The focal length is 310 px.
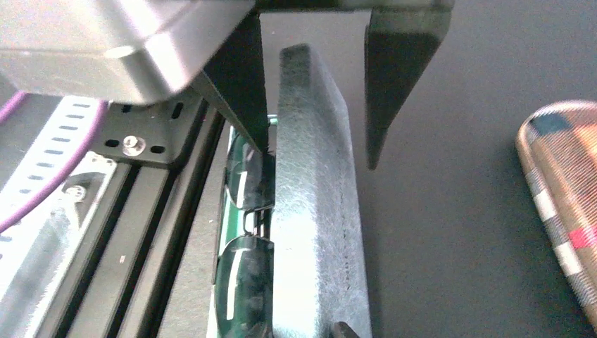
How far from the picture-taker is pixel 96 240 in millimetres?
193

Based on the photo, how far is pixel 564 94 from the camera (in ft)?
0.789

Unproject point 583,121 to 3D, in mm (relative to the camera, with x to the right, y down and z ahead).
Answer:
(179, -30, 187)

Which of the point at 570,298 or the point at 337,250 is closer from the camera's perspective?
the point at 337,250

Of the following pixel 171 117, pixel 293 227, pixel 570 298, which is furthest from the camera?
pixel 171 117

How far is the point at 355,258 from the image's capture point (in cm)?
13.7

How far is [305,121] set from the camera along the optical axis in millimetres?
122

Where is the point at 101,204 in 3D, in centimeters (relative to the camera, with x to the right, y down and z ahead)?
(-13.0, 2.3, 20.3)

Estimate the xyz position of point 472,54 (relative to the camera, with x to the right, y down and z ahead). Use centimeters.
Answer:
(15.4, -10.0, 26.2)

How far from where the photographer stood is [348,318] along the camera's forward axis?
0.120 m

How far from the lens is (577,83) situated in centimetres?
24.5

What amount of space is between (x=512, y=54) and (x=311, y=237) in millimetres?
270

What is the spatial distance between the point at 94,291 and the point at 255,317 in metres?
0.105

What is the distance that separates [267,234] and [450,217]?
0.390ft

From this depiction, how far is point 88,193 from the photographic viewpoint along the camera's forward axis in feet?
0.677

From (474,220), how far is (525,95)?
0.405 ft

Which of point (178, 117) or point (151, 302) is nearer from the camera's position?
point (151, 302)

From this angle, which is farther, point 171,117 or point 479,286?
point 171,117

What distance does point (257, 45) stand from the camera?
14.6 centimetres

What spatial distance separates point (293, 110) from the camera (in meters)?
0.125

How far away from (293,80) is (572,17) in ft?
1.045

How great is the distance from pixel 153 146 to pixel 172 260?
8.0 cm

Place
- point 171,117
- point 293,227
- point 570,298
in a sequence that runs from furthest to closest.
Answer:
point 171,117 > point 570,298 > point 293,227
